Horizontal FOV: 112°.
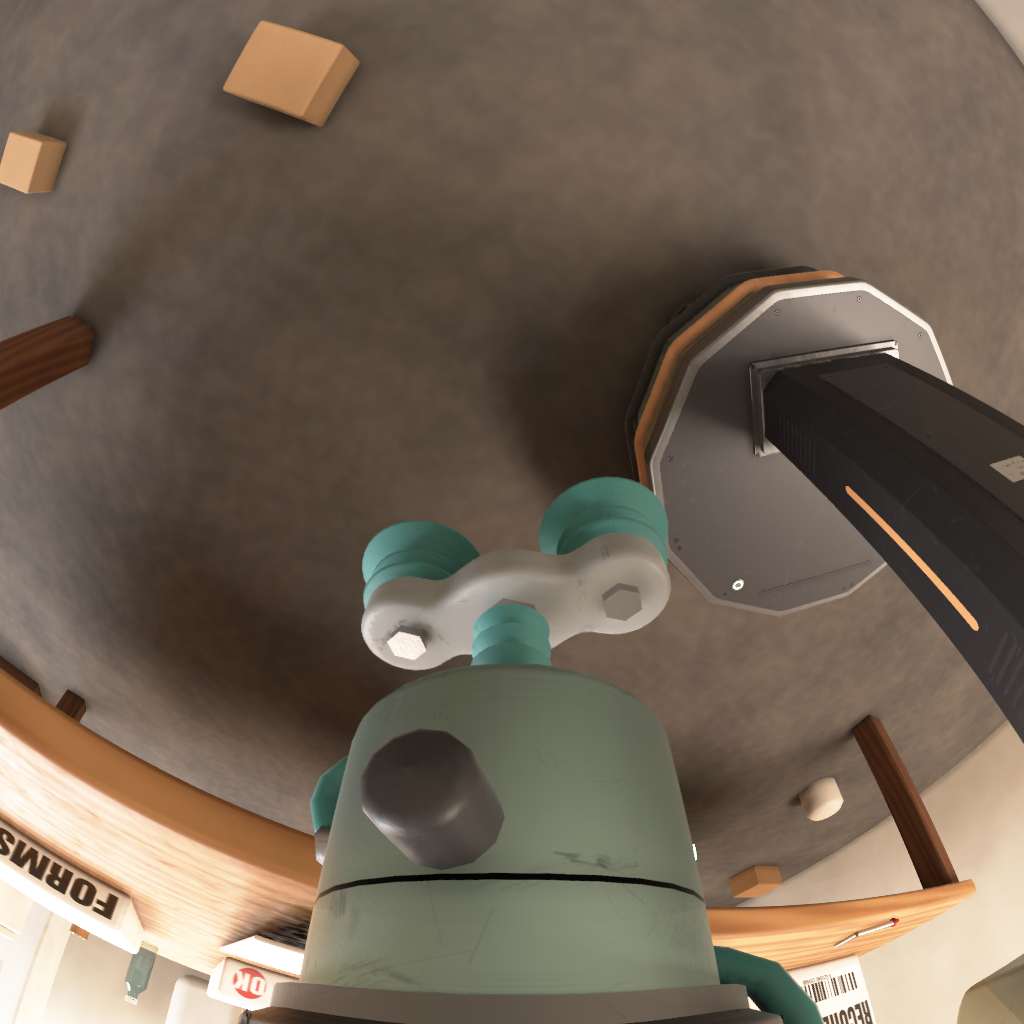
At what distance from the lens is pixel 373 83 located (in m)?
0.621

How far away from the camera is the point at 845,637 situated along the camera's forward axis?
1.209 meters

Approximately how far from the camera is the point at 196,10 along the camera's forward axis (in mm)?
501

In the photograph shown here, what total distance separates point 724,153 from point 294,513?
3.435ft

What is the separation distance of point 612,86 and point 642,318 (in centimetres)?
40.2

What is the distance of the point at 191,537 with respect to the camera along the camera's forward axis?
1.047 m

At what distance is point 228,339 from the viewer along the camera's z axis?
83.2 cm

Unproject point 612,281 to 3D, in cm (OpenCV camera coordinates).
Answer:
(16.5, -37.8, 79.5)

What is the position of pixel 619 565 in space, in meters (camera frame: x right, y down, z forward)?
(0.022, 0.011, 0.104)

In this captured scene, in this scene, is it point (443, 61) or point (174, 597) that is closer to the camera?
point (443, 61)

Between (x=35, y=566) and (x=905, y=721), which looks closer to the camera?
(x=35, y=566)

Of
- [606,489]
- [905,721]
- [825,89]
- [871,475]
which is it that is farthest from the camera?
[905,721]

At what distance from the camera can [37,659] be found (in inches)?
52.33

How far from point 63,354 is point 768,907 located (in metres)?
1.514

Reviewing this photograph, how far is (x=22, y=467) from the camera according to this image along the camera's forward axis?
94.7 cm

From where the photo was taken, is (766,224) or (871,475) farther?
(766,224)

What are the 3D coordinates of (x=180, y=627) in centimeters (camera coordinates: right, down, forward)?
(-88.7, 30.9, 119.2)

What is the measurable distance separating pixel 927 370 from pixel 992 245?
0.549 m

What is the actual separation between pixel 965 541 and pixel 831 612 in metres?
1.037

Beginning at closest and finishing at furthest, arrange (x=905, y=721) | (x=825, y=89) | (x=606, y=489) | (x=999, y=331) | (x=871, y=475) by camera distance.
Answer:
1. (x=606, y=489)
2. (x=871, y=475)
3. (x=825, y=89)
4. (x=999, y=331)
5. (x=905, y=721)

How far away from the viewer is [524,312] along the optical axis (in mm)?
824

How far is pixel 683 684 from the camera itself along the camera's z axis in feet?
4.171

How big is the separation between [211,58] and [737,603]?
4.325 ft
